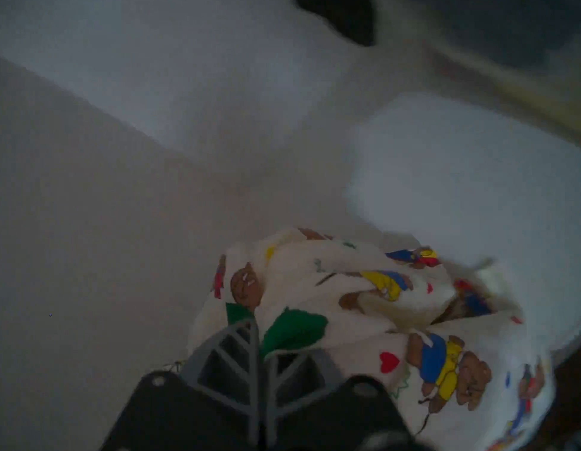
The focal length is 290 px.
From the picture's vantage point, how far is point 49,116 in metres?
0.33

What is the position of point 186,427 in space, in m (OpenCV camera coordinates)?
(-0.023, 0.045, 0.057)

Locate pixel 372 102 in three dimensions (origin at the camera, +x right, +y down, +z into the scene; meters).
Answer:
(0.130, -0.193, 0.457)

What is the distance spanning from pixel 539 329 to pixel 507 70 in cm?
23.4

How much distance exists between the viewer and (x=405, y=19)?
1.054 feet

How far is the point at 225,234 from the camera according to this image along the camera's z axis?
0.45 meters

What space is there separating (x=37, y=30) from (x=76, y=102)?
124 mm

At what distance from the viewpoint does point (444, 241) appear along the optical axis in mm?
295

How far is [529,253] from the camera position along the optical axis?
233 millimetres

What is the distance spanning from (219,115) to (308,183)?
0.666 ft

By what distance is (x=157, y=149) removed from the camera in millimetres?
472

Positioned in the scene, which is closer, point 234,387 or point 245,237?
point 234,387

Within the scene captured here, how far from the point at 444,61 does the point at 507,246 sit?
0.28 meters

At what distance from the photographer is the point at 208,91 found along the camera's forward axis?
480 mm

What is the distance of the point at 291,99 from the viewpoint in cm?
54.7

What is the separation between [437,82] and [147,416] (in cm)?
45.5

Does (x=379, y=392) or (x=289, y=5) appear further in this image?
(x=289, y=5)

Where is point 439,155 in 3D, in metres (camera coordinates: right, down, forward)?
(0.173, -0.081, 0.336)

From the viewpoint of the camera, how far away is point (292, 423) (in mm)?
64

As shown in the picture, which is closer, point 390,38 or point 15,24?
point 15,24

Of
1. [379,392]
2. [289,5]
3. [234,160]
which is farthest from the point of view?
[234,160]

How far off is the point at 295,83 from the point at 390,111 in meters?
0.20

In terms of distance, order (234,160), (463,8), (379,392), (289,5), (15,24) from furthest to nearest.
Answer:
(234,160) > (289,5) > (15,24) > (463,8) > (379,392)
